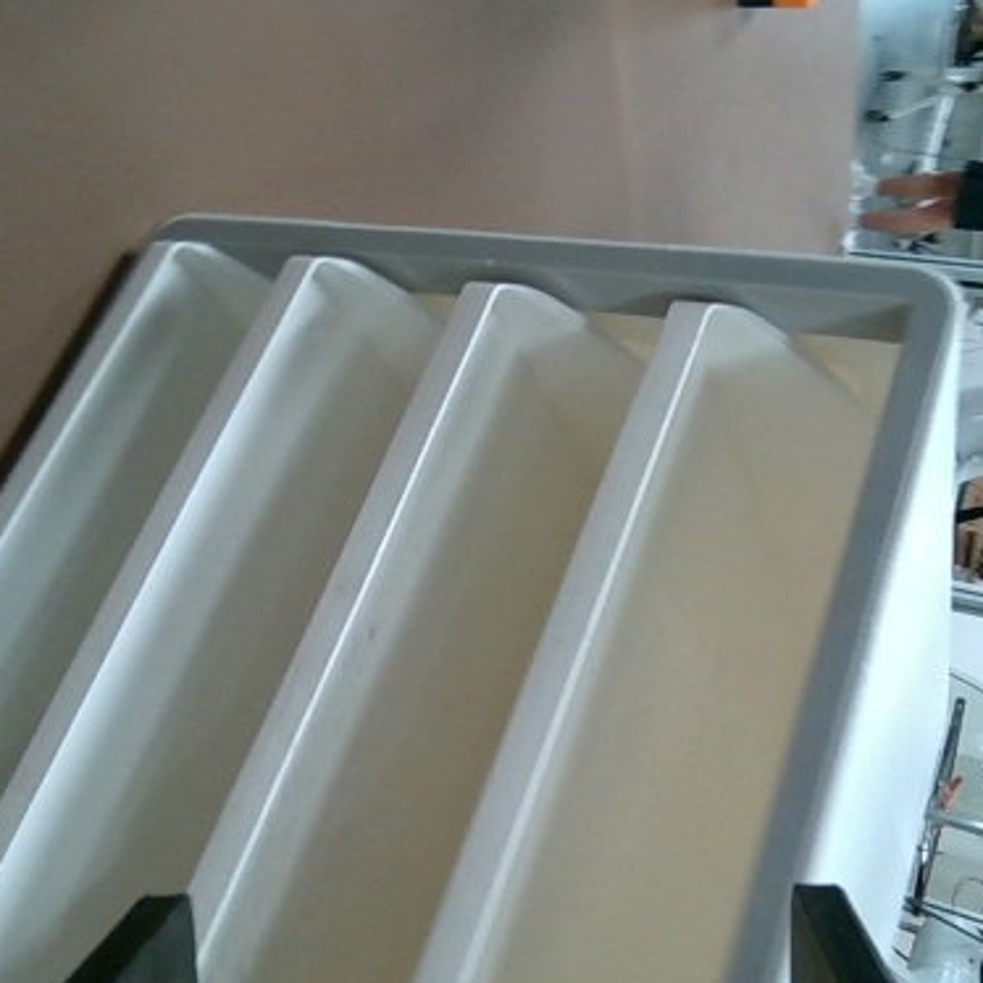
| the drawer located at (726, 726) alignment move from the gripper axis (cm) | right: 5.1, then up: 0.4 |
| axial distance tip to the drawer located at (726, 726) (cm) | 9.3 |
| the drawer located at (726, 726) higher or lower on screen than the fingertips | higher |
